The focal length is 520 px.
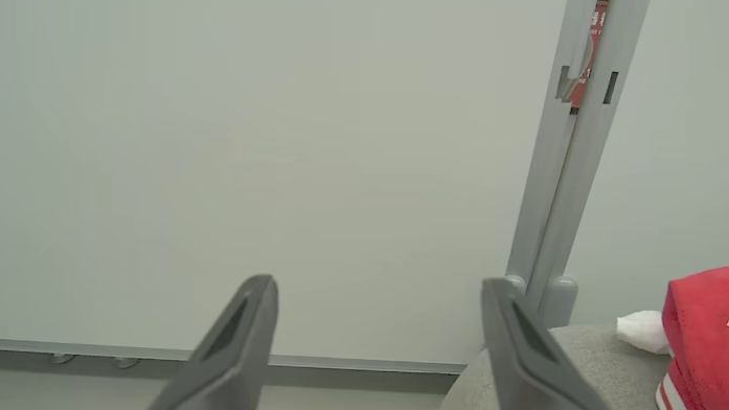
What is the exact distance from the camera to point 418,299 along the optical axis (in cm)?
71.9

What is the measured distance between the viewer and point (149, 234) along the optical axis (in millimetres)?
688

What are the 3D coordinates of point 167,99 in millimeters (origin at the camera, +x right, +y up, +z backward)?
(-229, 122, -623)

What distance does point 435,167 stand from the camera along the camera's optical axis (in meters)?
0.647

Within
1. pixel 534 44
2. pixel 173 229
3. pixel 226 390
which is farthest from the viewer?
pixel 173 229

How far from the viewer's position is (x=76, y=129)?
63.7 cm

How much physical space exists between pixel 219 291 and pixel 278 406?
0.216 meters

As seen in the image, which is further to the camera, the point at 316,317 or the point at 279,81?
the point at 316,317

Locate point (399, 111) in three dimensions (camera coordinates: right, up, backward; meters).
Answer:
(0.041, 0.108, -0.623)

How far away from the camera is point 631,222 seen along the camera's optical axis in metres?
0.670

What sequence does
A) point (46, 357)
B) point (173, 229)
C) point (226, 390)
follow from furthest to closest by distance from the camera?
point (46, 357), point (173, 229), point (226, 390)

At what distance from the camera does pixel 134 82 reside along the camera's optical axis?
2.018ft

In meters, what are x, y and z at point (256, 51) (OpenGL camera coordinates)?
(-0.119, 0.168, -0.601)

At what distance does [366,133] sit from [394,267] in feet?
0.611

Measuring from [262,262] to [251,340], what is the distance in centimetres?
62.3

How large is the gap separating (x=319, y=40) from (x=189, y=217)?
27.7 cm

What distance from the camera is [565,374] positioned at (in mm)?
77

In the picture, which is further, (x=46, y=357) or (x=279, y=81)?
(x=46, y=357)

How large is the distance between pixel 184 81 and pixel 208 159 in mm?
93

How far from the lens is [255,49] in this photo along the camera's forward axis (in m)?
0.600

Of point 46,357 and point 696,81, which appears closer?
point 696,81

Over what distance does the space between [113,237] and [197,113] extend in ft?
0.708

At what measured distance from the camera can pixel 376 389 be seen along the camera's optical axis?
824 mm
